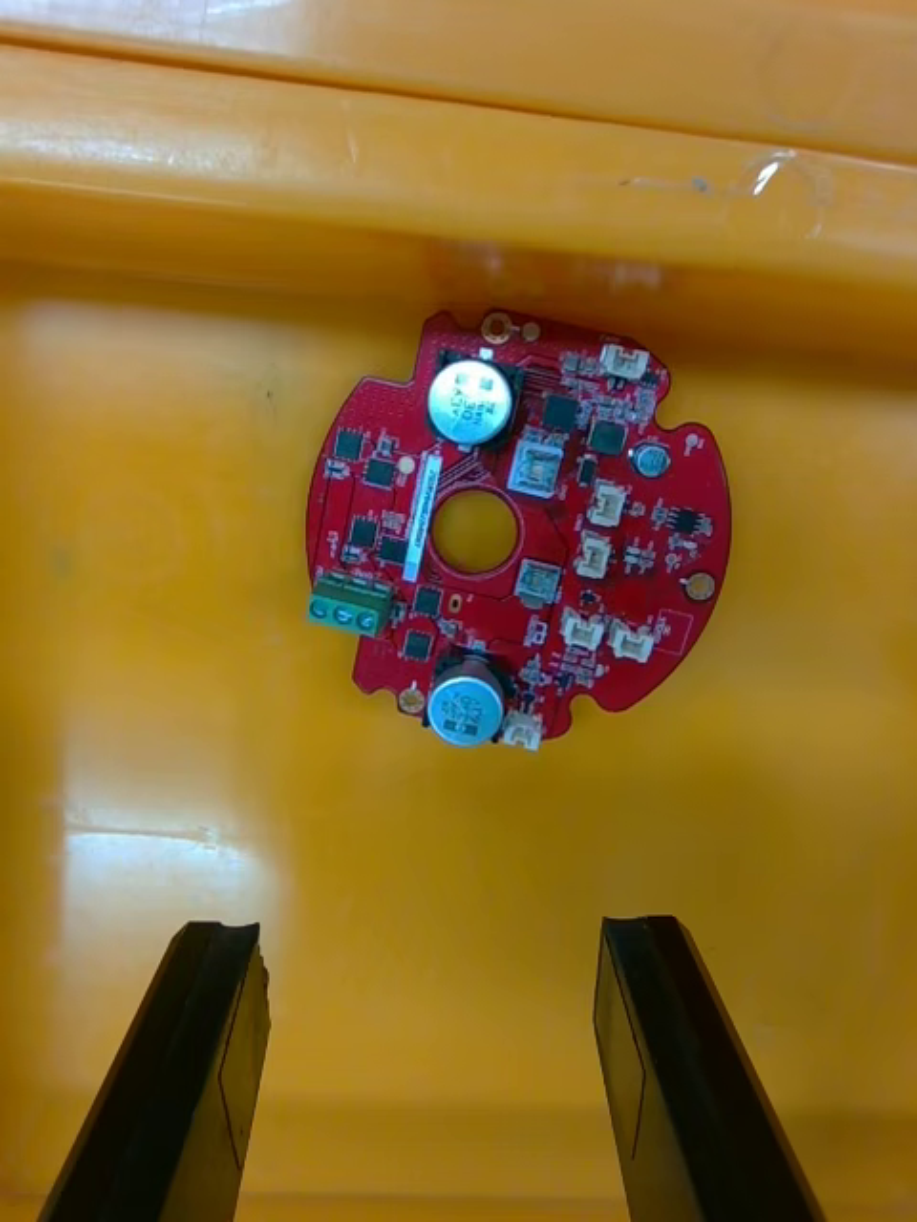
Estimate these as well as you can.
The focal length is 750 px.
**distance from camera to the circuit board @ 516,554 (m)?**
approximately 0.16 meters

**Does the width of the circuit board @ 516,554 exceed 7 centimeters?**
yep

